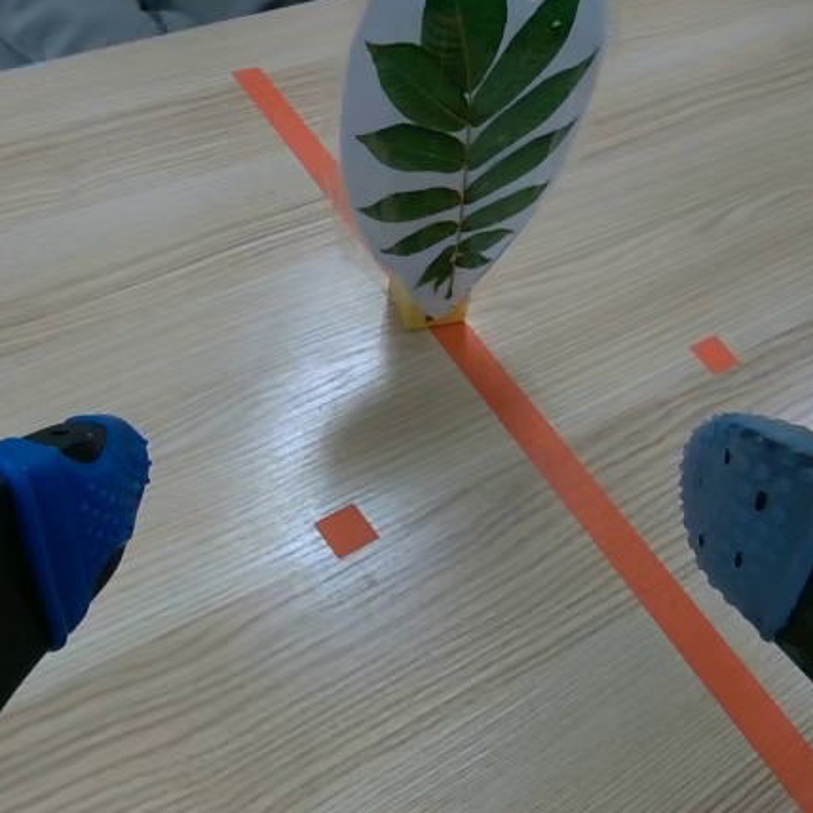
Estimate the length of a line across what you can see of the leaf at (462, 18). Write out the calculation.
Actual size ≈ 2.7 cm
Edge pixels: (423, 14), (504, 24)
Apparent size = sqrt((504 - 423)^2 + (24 - 14)^2) = 82 px
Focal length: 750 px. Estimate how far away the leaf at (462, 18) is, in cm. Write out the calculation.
Distance from the camera = focal length * actual size / apparent size = 750 * 2.7 / 82 = 24.7 cm
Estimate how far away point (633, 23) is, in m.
0.558
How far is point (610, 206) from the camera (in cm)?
44.4
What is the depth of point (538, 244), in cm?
42.3
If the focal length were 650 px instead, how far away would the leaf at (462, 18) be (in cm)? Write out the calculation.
Distance from the camera = focal length * actual size / apparent size = 650 * 2.7 / 82 = 21.4 cm
